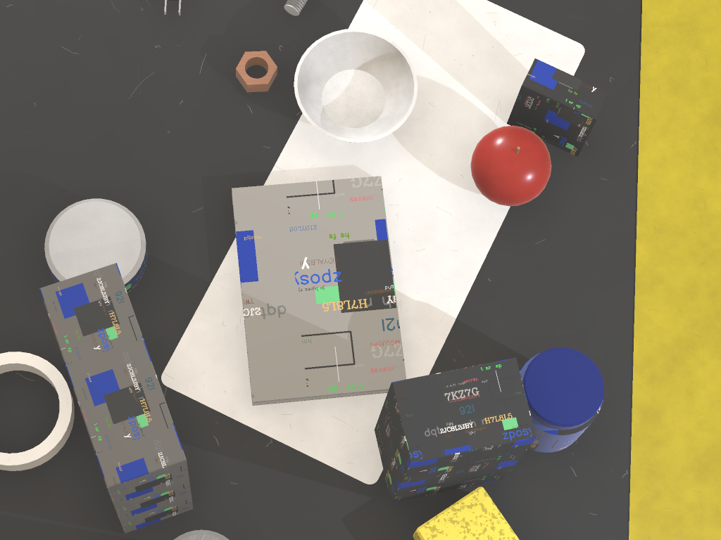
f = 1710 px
How far away does the bowl @ (355, 85) sit from the point where this was shot? Roughly is fine. Answer: Around 5 feet
Along the viewing direction, how far away is the jar @ (561, 396)? Roughly is fine. Answer: Around 4 feet
Is the box @ (120, 396) nearer to the point the photo was taken from than pixel (316, 247)? Write 1 for yes and 0 for no. Answer: 1
Give me the depth of the nut @ (258, 60). Roughly is fine. Answer: Around 5 feet
